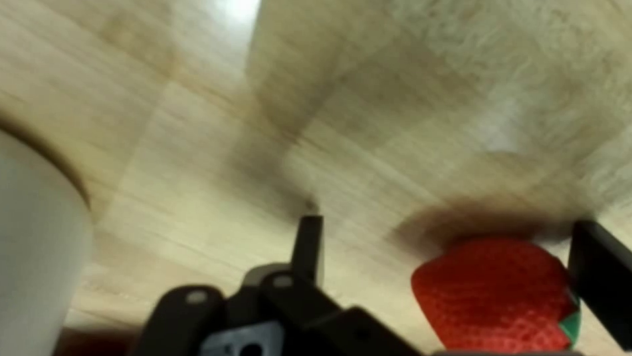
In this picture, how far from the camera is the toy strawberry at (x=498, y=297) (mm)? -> 140 mm.
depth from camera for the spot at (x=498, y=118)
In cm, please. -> 11.9 cm.
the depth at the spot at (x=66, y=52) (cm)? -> 12.2 cm.
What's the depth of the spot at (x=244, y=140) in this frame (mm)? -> 137 mm.
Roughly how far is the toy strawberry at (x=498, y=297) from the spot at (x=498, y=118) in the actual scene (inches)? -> 2.2 in.
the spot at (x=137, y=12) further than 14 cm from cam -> No.
